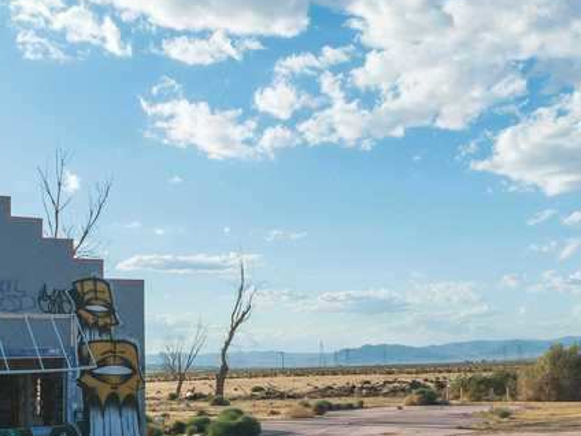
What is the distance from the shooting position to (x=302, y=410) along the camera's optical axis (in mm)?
39661

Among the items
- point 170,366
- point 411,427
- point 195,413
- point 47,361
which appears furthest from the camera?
point 170,366

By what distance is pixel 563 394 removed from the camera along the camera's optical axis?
149 ft

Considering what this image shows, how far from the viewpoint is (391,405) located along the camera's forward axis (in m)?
46.4

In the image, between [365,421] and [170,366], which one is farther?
[170,366]

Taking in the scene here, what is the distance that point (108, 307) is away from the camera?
2446 cm

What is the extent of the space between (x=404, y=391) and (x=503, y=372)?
9652 mm

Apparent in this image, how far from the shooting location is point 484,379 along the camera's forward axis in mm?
51748

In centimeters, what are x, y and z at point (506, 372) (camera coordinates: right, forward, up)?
(1256, 5335, -899)

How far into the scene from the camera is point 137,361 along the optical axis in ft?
81.4

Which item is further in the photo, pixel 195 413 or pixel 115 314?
pixel 195 413

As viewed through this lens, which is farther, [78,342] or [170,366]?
[170,366]

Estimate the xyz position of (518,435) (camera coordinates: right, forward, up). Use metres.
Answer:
(6.47, 25.96, -6.17)

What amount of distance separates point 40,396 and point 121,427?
253 centimetres

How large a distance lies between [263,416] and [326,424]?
24.0 ft

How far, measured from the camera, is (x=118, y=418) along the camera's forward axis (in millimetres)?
24225

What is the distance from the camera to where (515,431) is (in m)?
27.6

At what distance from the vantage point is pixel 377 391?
202ft

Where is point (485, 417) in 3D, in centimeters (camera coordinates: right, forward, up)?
(735, 3447, -752)

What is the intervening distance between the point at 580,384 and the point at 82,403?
29455mm

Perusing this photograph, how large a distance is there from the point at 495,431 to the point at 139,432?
427 inches

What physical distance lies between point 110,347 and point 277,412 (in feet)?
64.7

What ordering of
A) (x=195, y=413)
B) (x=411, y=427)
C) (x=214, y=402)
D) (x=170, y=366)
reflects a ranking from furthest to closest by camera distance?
(x=170, y=366) > (x=214, y=402) > (x=195, y=413) > (x=411, y=427)
